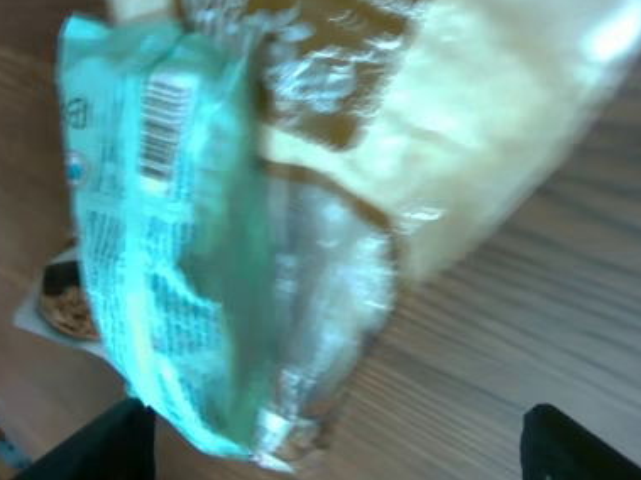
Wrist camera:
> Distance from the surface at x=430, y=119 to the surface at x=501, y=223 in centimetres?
About 3.8 cm
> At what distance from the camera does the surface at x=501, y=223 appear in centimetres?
About 14.7 cm
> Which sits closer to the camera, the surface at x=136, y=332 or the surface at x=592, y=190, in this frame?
The surface at x=592, y=190
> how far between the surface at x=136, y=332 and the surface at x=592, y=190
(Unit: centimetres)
About 12.8 cm
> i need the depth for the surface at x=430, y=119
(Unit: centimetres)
About 13.0 cm
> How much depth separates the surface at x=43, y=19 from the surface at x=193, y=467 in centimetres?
About 7.2 cm
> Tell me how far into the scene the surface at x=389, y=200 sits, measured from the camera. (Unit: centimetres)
About 14.6 cm
